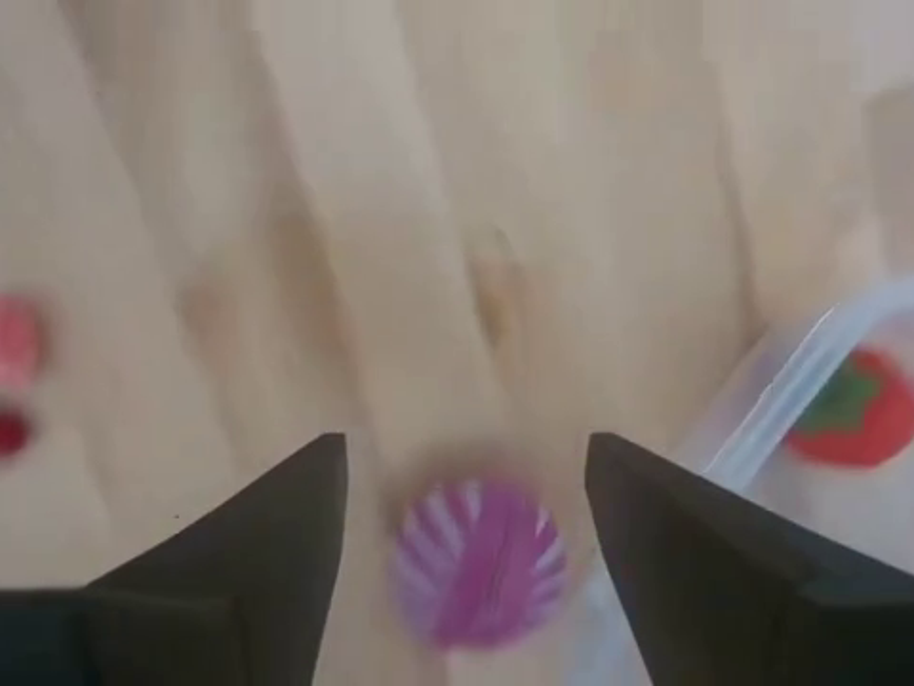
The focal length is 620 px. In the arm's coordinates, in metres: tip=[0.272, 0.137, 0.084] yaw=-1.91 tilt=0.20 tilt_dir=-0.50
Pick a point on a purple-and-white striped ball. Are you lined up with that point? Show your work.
Purple-and-white striped ball: at (476, 561)
Going straight down, the gripper lands at: (440, 356)
Error right in the image ~ 0.009 m
Error up in the image ~ -0.056 m
Image right, in the arm's axes = (cos(yaw), sin(yaw)) = (cos(-1.91), sin(-1.91)) = (-0.333, -0.943)
Image up, in the arm's axes = (-sin(yaw), cos(yaw)) = (0.943, -0.333)
Move = error right * image right + error up * image up = 0.009 * (-0.333, -0.943) + (-0.056) * (0.943, -0.333) = (-0.056, 0.010) m
Target = tip + move = (0.272, 0.137) + (-0.056, 0.010) = (0.216, 0.147) m
Length of the move = sqrt((-0.056)**2 + 0.010**2) = 0.057 m
Lined up (within 0.02 m)? 0.057 >= 0.02, so no
